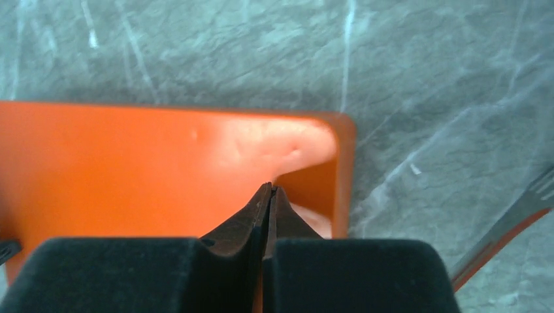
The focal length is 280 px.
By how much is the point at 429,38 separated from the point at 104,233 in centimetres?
26.8

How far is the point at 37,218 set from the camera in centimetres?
24.4

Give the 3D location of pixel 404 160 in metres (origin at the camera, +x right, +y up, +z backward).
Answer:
(0.083, -0.003, -0.191)

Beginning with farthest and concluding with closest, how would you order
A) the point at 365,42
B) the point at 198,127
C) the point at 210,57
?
the point at 210,57, the point at 365,42, the point at 198,127

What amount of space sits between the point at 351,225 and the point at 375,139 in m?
0.067

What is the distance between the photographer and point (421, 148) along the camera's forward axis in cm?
18.6

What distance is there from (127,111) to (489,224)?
0.245 meters

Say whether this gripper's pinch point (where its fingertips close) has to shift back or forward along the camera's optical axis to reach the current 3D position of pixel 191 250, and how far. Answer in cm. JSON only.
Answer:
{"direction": "back", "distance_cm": 11.6}

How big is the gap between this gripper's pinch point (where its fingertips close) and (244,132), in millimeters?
35

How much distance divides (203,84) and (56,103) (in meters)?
0.107

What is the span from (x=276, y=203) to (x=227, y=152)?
60 mm

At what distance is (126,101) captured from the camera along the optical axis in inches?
10.60

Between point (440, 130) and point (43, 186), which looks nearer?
point (440, 130)

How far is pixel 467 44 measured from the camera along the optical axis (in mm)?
167

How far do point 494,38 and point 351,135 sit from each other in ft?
0.320

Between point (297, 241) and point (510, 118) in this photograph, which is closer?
point (297, 241)

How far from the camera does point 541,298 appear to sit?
17.8 centimetres

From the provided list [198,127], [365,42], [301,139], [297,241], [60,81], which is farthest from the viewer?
[60,81]

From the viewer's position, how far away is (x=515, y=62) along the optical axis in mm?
161

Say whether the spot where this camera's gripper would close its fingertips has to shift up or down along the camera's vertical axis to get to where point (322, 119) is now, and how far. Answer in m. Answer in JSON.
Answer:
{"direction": "up", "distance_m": 0.037}

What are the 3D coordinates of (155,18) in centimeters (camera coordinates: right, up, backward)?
(-10.8, 11.7, -24.1)

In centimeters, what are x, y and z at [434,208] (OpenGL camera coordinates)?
(10.3, -3.6, -19.0)

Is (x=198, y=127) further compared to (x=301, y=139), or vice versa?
(x=198, y=127)

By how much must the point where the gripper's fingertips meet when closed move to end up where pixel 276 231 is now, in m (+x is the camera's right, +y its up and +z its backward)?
(0.004, -0.004, 0.063)

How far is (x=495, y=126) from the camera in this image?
170 mm

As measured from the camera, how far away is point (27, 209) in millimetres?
247

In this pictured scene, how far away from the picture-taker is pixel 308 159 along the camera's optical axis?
145mm
